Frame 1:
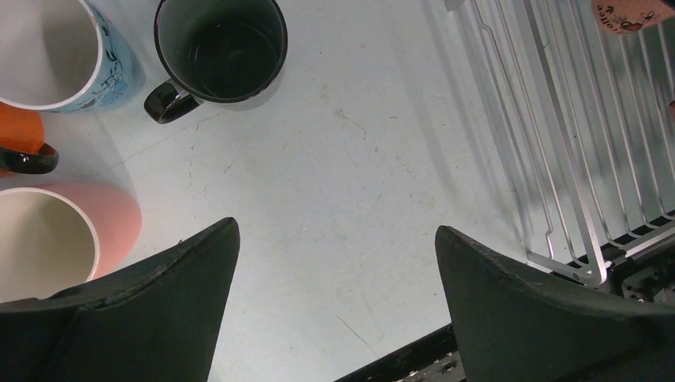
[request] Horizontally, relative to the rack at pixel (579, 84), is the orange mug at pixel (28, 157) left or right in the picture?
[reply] left
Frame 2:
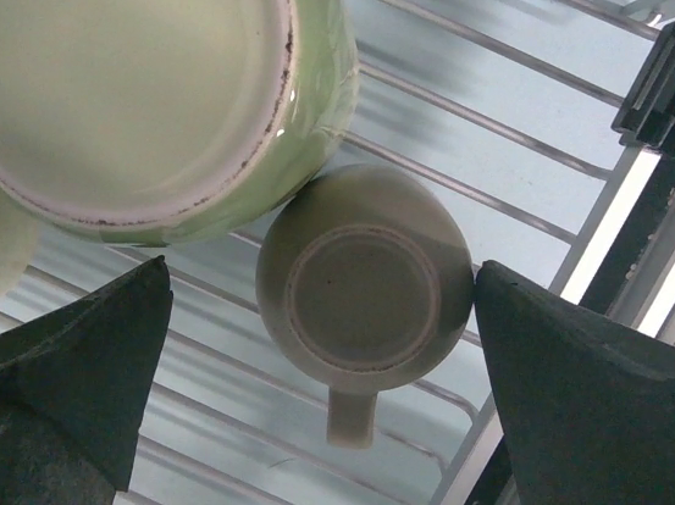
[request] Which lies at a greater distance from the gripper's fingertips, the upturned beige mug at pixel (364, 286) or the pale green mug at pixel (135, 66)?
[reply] pale green mug
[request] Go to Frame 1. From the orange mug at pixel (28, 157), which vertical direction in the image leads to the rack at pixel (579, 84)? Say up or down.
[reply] up
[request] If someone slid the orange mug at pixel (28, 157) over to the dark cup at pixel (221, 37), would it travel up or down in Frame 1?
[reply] up
